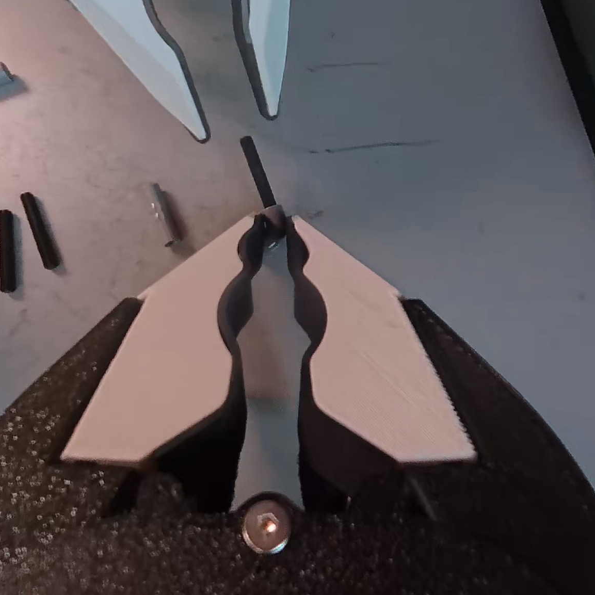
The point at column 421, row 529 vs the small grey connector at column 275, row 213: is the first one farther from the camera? no
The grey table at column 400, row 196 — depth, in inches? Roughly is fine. 6 inches
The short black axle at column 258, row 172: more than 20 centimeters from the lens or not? no
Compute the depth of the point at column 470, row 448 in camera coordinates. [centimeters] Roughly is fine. 7 centimeters
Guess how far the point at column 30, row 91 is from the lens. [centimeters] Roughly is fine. 16 centimeters
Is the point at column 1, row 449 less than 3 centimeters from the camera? no
